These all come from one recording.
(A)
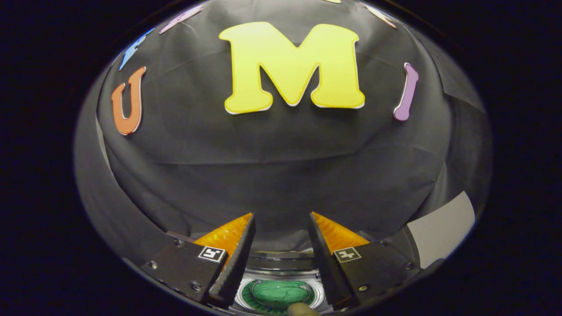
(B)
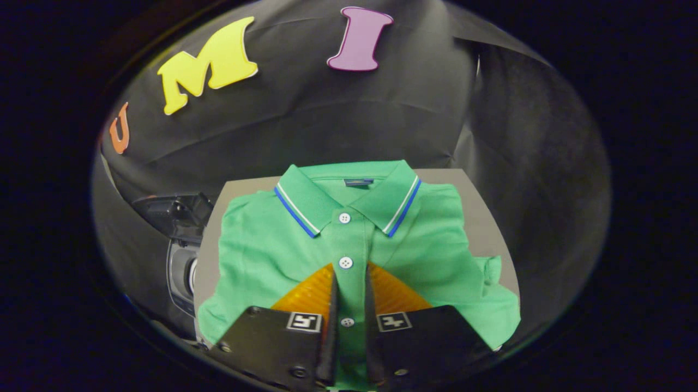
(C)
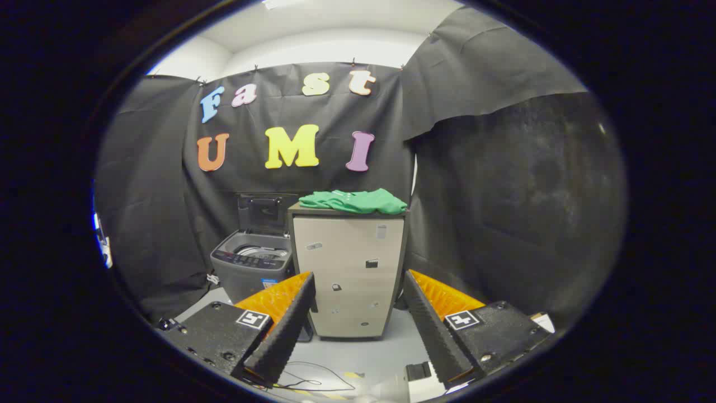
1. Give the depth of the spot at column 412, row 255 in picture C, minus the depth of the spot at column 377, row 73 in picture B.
709 mm
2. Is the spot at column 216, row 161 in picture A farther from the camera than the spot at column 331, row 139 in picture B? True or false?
false
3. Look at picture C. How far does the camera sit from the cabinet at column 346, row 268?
~578 mm
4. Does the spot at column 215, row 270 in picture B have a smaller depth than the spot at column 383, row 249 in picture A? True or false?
false
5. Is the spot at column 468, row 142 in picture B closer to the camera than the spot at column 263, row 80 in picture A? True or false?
false
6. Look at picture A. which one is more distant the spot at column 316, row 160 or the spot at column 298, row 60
the spot at column 316, row 160
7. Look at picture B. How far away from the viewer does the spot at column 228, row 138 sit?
~458 mm
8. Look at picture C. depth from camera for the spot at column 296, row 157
~1091 mm
